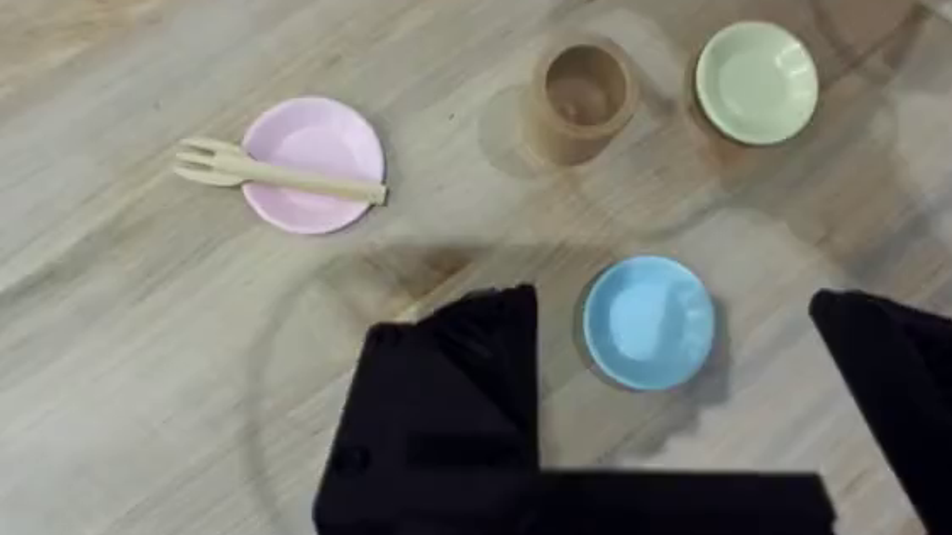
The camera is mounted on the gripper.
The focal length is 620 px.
<question>For a two-finger grasp, how wide is the light blue plate seen at [647, 322]? A rough figure will do.</question>
<answer>A gripper closing on the light blue plate seen at [647, 322] needs an opening of about 82 mm.</answer>
<question>Calculate the distance from the pink plate seen at [314, 159] to the fork seen at [273, 171]. A rough figure will do.</question>
<answer>From the pink plate seen at [314, 159] to the fork it is 24 mm.</answer>
<question>From the camera, how far is the light blue plate seen at [647, 322]? A rough figure will do.</question>
<answer>In camera coordinates, the light blue plate seen at [647, 322] has a depth of 370 mm.</answer>
